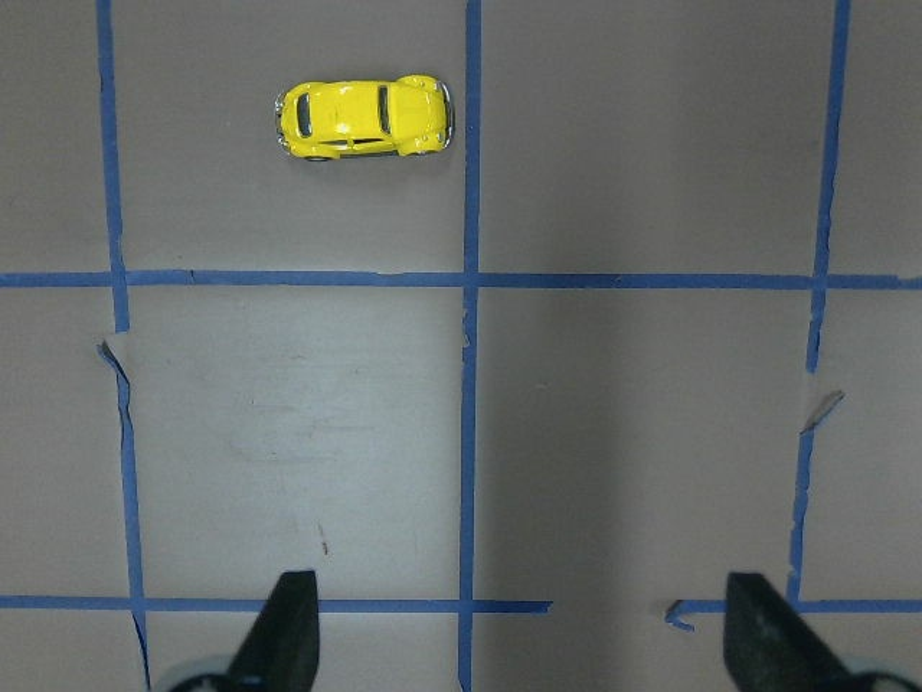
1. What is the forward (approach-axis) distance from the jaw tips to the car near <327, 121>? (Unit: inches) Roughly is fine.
Approximately 11 inches.
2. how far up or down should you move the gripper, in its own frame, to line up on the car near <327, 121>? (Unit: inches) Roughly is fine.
7 inches up.
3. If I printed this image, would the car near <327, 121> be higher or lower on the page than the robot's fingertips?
Higher.
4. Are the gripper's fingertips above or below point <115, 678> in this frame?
Above.
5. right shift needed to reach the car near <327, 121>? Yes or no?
no
